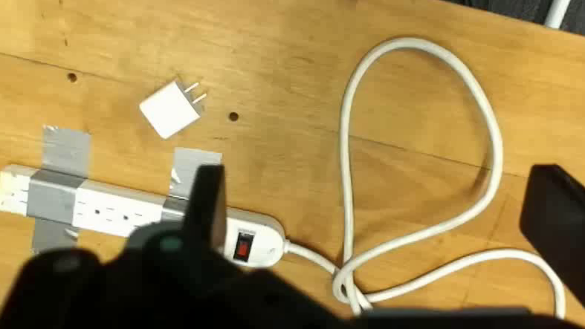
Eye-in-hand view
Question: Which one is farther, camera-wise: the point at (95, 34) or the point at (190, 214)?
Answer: The point at (95, 34).

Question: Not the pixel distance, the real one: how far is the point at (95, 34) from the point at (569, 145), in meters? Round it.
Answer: 0.47 m.

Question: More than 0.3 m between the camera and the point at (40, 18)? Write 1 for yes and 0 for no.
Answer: 1

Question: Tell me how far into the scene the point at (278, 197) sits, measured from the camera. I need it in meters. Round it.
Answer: 0.57 m.

